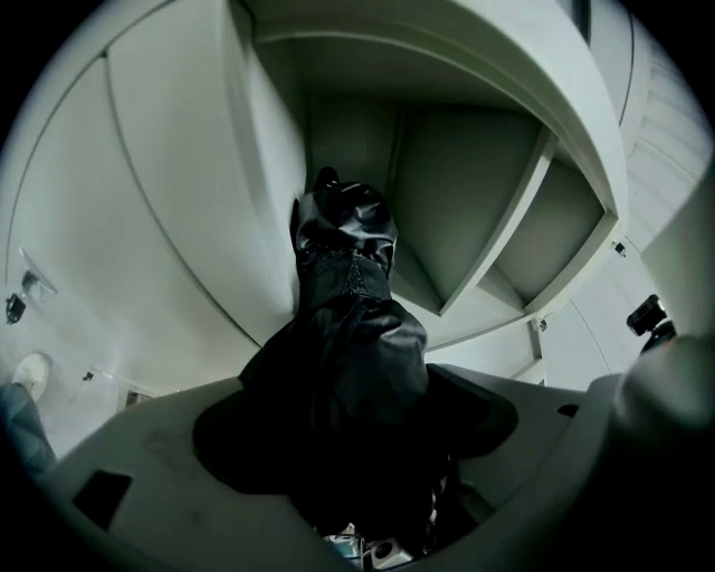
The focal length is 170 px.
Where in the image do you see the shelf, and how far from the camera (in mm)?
(491, 250), 152 mm

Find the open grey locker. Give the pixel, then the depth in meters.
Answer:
(468, 168), 0.158 meters

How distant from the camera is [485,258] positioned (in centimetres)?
16.0

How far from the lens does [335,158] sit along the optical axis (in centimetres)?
32.1

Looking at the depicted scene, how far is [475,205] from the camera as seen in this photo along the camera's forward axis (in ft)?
0.53

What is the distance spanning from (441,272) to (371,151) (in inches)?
12.22

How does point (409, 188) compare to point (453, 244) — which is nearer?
point (453, 244)

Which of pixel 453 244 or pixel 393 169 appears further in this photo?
pixel 393 169

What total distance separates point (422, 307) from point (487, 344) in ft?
0.44

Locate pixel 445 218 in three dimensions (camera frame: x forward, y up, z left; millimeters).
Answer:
(218, 97, -124)

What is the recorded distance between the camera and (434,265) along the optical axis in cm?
25.5

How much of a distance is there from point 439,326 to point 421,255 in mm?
128

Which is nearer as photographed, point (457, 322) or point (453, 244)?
point (453, 244)

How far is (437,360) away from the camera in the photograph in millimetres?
217

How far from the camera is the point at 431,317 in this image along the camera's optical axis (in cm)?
25.6

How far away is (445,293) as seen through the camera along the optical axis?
0.23 metres

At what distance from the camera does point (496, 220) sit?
13.7cm

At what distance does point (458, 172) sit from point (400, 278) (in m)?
0.19

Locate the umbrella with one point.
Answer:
(345,323)

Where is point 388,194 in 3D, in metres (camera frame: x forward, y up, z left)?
(0.396, 0.231, -0.075)
